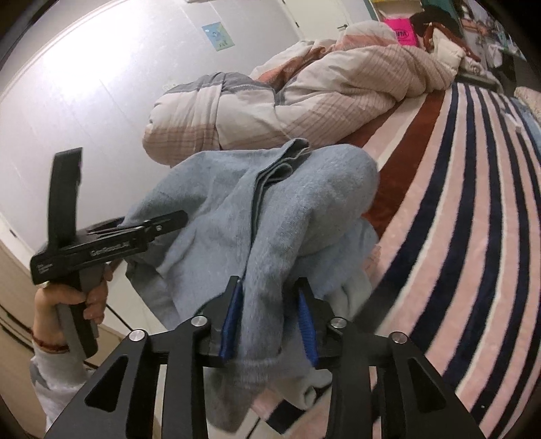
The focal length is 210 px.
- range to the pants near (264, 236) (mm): 108
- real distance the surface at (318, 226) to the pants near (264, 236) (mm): 32
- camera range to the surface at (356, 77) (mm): 431
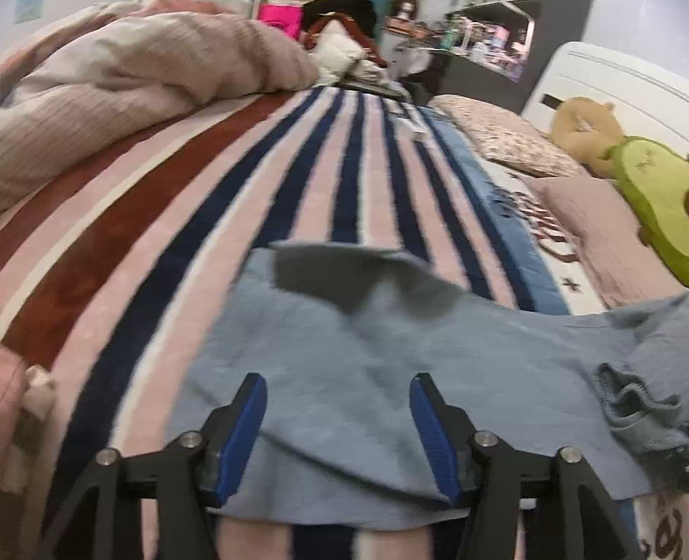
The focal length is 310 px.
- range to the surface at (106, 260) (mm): 204
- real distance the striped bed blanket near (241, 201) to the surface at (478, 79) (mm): 1273
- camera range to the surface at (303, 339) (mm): 180
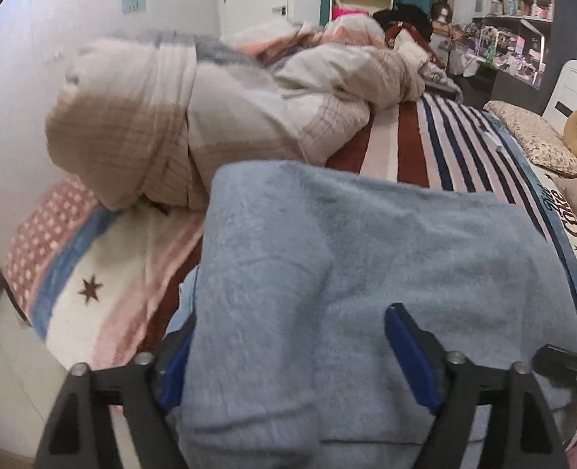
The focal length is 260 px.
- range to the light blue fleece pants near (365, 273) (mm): 146
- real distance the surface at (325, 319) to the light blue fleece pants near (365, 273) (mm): 37
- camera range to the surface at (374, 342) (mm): 122
